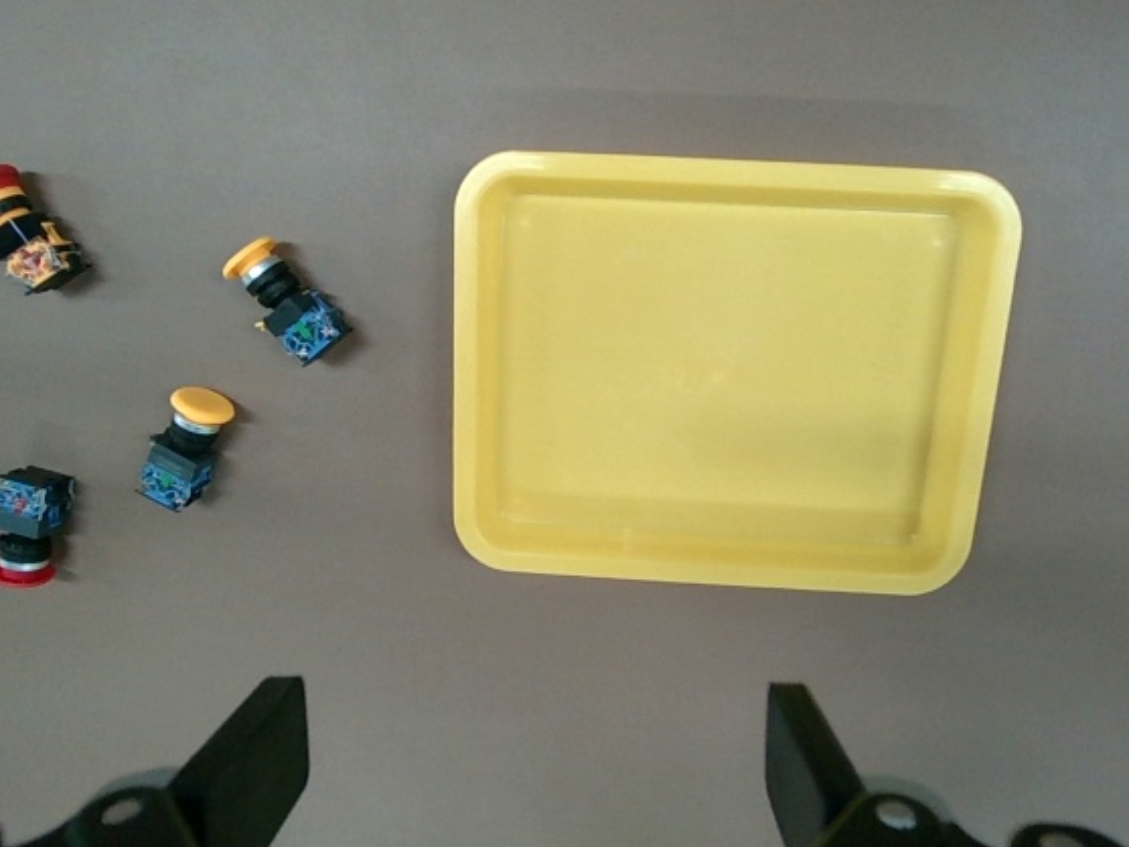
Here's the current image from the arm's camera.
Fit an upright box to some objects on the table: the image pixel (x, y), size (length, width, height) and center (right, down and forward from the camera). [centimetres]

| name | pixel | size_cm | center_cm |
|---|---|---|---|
| small toy figure | [309, 325] | [7.7, 4.0, 3.4] | [-17.3, -7.7, 50.2] |
| yellow plastic tray | [671, 369] | [32.7, 26.1, 2.7] | [9.8, -2.7, 48.9] |
| small toy figure | [181, 463] | [7.8, 4.0, 3.2] | [-24.9, 1.5, 53.2] |

